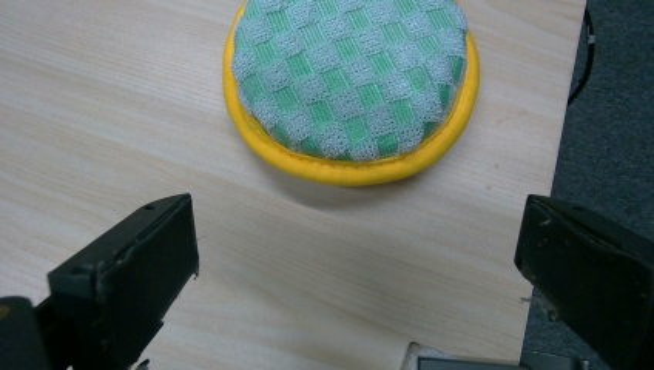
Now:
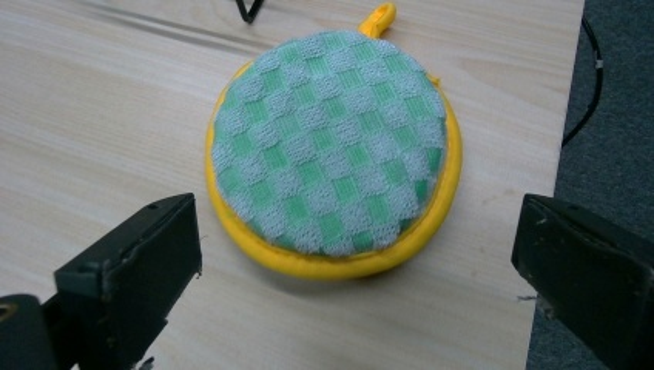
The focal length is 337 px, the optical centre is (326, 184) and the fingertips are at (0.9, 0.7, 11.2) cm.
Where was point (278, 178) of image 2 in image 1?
[302, 84]
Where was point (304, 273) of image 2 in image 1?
[328, 178]
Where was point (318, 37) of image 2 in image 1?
out of view
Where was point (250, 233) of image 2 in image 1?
[273, 143]
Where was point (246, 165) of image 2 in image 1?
[269, 72]
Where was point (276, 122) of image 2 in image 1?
[299, 32]
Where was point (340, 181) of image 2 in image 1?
[364, 87]
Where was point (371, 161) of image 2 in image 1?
[395, 69]
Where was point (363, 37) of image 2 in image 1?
out of view
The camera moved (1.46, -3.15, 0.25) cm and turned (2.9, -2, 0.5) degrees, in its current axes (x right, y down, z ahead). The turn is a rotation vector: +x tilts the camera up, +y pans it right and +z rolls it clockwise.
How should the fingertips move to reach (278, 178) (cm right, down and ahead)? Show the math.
Same point in image 1: (302, 84)
Lens distortion: small
Without the rotation = (302, 84) rotated by (-2.9, 2, -0.5) degrees = (313, 103)
Disparity in y = 103 - 178 = -75 px
Pixels from centre = 103 - 184 = -81 px
Depth = (focal length × move down - pixels from centre × move ahead) / disparity = (337 × (-3.15) - (-81) × 0.25) / (-75) = (-1061.55 - (-20.25)) / (-75) = -1041.3 / (-75) = 13.9 cm
Right of the camera = (x - centre x) × depth / focal length = (278 - 326) × 13.9 / 337 = -2.0 cm
Down from the camera = (y - centre y) × depth / focal length = (178 - 184) × 13.9 / 337 = -0.2 cm
Offset = (right, down, depth) - fingertips = (-2.0, -0.2, 13.9) - (0.9, 0.7, 11.2) = (-2.9, -0.9, 2.7) cm
If I closed now, would that point be between the fingertips? no
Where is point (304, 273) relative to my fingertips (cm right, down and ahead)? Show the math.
Same point in image 1: (328, 178)
Lens distortion: small
Without the rotation = (328, 178) rotated by (-2.9, 2, -0.5) degrees = (340, 195)
Disparity in y = 195 - 273 = -78 px
Pixels from centre = 195 - 184 = 11 px
Depth = (focal length × move down - pixels from centre × move ahead) / disparity = (337 × (-3.15) - 11 × 0.25) / (-78) = (-1061.55 - 2.75) / (-78) = -1064.3 / (-78) = 13.6 cm
Right of the camera = (x - centre x) × depth / focal length = (304 - 326) × 13.6 / 337 = -0.9 cm
Down from the camera = (y - centre y) × depth / focal length = (273 - 184) × 13.6 / 337 = 3.6 cm
Offset = (right, down, depth) - fingertips = (-0.9, 3.6, 13.6) - (0.9, 0.7, 11.2) = (-1.8, 2.9, 2.4) cm
If I closed now, would that point be between the fingertips? no
